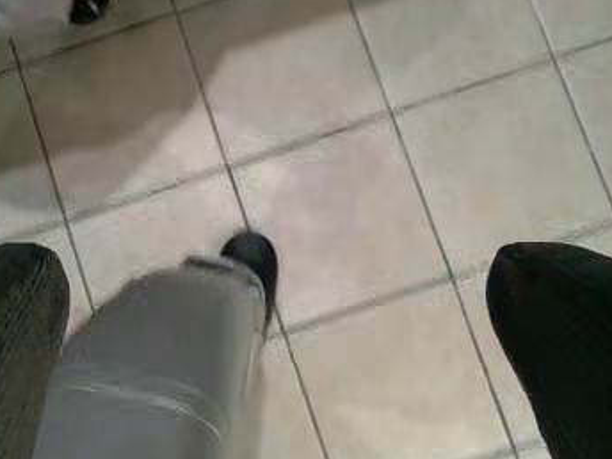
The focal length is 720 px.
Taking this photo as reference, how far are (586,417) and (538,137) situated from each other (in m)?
0.710

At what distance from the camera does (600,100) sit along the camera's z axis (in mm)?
761

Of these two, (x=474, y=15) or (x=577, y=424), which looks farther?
(x=474, y=15)

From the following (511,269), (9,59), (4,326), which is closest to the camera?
(4,326)

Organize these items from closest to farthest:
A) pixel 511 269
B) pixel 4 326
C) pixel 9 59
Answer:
pixel 4 326
pixel 511 269
pixel 9 59

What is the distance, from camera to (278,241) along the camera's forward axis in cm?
72.2

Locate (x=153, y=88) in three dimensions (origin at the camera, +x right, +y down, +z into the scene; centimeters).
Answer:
(-15.5, -14.3, 71.9)

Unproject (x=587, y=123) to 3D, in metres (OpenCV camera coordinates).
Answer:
(0.283, -0.107, 0.759)

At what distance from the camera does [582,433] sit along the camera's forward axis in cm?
8.3

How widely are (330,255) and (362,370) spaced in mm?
117

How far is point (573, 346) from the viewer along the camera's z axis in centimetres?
8.4

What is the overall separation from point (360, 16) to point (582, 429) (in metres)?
0.703

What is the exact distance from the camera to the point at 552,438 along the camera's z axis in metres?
0.092

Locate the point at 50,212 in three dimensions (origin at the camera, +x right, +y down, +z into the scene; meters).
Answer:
(-0.257, -0.017, 0.705)

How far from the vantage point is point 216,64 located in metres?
0.726

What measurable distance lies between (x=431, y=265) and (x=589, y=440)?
25.88 inches

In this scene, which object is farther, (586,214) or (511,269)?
(586,214)

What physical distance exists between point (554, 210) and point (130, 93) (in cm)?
44.1

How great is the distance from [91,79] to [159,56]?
73 millimetres

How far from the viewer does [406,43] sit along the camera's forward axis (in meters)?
0.747

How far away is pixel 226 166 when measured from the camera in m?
0.723

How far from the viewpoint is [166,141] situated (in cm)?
71.8
